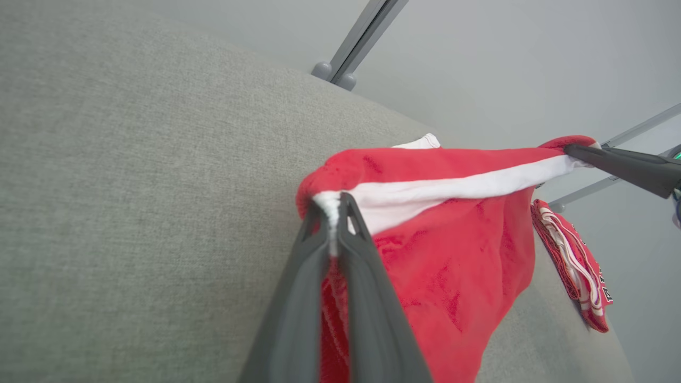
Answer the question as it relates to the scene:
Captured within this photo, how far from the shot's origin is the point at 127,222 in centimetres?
12.7

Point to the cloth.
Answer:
[457, 256]

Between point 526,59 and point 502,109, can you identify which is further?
point 502,109

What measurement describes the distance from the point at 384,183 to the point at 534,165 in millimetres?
166

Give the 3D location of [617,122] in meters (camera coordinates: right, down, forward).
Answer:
(0.981, -0.219, 0.873)

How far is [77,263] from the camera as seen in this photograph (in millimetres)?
109

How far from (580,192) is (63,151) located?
4.709 ft

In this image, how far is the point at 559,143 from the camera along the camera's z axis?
246mm

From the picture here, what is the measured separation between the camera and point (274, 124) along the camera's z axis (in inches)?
8.73

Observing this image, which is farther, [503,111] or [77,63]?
[503,111]

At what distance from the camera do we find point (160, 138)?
6.34 inches

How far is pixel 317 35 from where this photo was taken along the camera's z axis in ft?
1.762

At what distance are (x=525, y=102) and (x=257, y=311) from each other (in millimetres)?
915

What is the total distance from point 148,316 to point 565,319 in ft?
1.428

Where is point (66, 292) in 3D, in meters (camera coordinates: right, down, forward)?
(-0.115, 0.046, 0.102)

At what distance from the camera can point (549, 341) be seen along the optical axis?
0.271m

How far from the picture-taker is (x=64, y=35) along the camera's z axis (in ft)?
0.545

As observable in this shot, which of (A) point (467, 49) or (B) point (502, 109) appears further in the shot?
(B) point (502, 109)
